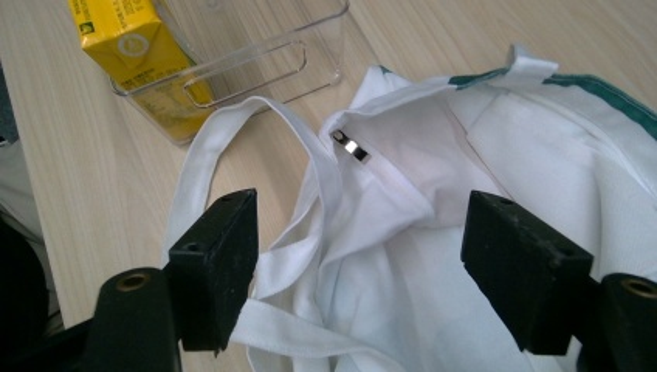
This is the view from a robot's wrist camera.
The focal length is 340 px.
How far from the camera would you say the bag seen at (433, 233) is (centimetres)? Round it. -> 24 cm
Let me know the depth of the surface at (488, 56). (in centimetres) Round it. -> 30 cm
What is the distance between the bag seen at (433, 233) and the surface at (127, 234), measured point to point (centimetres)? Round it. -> 22 cm
